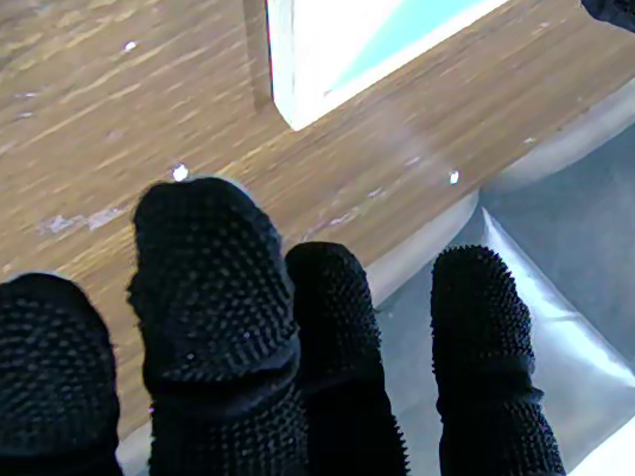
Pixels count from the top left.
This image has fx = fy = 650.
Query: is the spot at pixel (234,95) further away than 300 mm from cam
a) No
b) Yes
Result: a
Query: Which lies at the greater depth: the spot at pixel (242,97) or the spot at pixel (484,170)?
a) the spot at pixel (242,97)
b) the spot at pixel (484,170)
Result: b
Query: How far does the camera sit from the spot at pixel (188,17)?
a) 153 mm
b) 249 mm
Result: a
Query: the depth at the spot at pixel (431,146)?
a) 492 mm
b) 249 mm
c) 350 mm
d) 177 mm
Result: c
